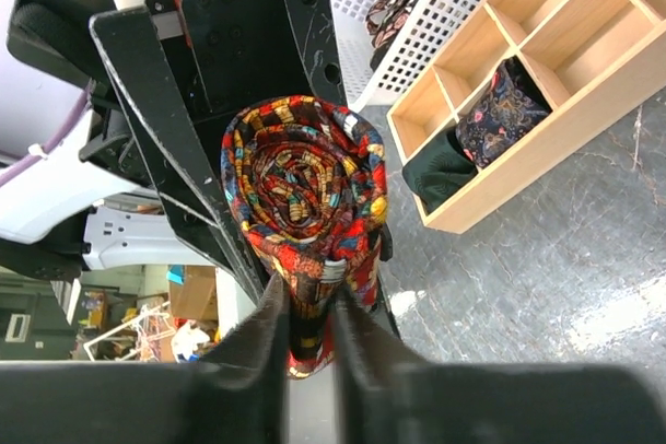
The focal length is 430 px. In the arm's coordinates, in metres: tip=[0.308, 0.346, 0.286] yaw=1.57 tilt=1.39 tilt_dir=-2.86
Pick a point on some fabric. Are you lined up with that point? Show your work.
Fabric: at (303, 160)
Going straight down, the gripper lands at: (658, 330)
Error right in the picture ≈ 0.010 m (measured parallel to the ground, though from here the point appears left of the landing spot)
Error up in the picture ≈ 0.041 m
Picture right, in the arm's axes = (cos(yaw), sin(yaw)) = (cos(1.57), sin(1.57)) = (0.001, 1.000)
Picture up, in the arm's axes = (-sin(yaw), cos(yaw)) = (-1.000, 0.001)
Move = error right × picture right + error up × picture up = 0.010 × (0.001, 1.000) + 0.041 × (-1.000, 0.001) = (-0.041, 0.010) m
Target = tip + move = (0.308, 0.346) + (-0.041, 0.010) = (0.267, 0.356) m
Length of the move = √((-0.041)² + 0.010²) = 0.042 m
Lined up (within 0.02 m)? 0.042 ≥ 0.02, so no
